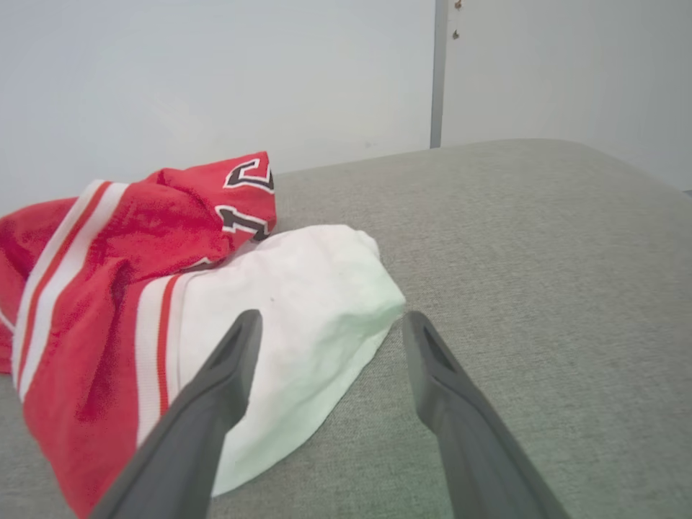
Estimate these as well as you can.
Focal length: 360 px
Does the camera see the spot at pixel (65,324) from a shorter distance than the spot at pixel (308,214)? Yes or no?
yes

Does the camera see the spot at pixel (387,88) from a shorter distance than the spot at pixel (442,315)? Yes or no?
no

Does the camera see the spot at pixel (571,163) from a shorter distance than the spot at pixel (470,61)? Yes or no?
yes

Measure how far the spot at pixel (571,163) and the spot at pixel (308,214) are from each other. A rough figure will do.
25 centimetres

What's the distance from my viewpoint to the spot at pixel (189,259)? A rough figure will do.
17 centimetres

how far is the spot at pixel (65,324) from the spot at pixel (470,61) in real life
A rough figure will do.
58 centimetres

